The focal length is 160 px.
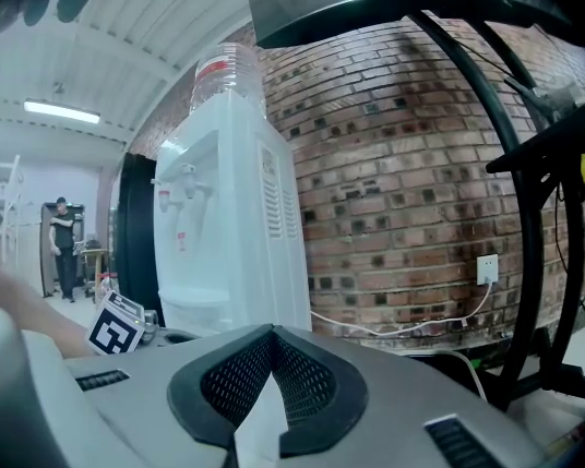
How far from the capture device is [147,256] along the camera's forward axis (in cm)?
60.2

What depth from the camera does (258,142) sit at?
13.16 inches

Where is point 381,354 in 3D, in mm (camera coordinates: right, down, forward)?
(47, 60, 68)

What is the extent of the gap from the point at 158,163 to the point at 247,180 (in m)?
0.314

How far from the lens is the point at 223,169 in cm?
25.1

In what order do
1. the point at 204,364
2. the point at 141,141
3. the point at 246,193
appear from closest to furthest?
the point at 204,364, the point at 246,193, the point at 141,141

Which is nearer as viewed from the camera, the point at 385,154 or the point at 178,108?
the point at 385,154

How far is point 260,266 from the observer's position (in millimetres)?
282

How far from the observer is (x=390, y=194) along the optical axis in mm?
525

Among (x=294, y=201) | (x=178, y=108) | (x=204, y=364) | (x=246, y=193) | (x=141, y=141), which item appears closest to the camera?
(x=204, y=364)

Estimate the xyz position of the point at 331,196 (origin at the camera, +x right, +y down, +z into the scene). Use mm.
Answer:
(145, -138, 605)

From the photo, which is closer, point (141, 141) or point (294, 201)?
point (294, 201)

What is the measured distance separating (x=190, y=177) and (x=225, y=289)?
0.219 meters

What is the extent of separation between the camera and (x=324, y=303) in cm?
59.9

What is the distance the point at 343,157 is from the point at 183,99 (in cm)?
159.5

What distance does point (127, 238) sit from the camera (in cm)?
52.3

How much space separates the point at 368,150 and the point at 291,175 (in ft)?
1.033

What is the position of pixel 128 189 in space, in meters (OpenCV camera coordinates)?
(-0.758, -0.221, 0.540)

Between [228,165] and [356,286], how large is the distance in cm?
54.5

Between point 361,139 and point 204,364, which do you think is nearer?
point 204,364

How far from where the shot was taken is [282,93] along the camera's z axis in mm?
700

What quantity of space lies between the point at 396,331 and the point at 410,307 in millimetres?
100

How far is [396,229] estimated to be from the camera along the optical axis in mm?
514
